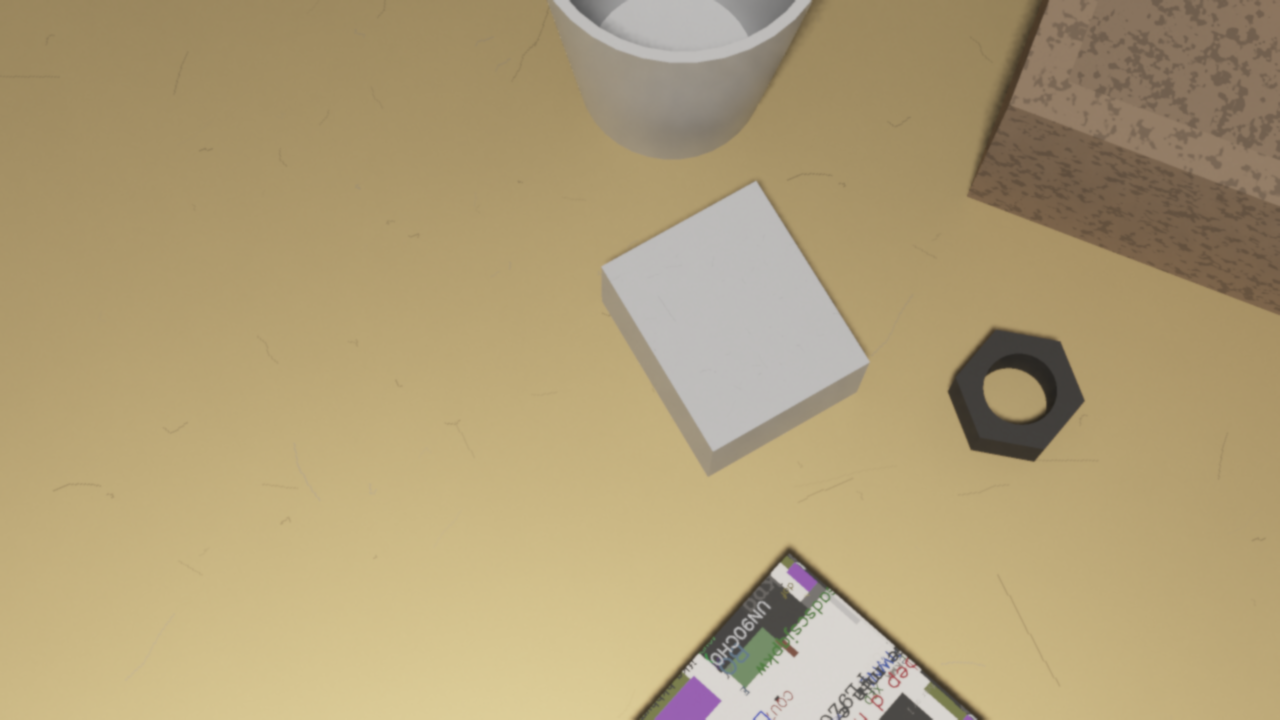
Between the block at (732,328) and the nut at (1032,362), how far is it? Use inches. Return JSON.
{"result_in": 3.5}

Depth estimate for point (637,604), please. Use inches. Return JSON.
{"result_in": 25.3}

How far from the camera would you say the nut at (1032,362) is? Use inches. Return JSON.
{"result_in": 25.6}

What depth does the camera see point (1067,176) at? Use inches. Return JSON.
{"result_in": 24.9}

Tell me the distance between the camera and the block at (732,328). Use inches. Return JSON.
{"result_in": 24.7}

Check whether the distance from the camera to point (401,584) exceeds 10 in. Return JSON.
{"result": true}

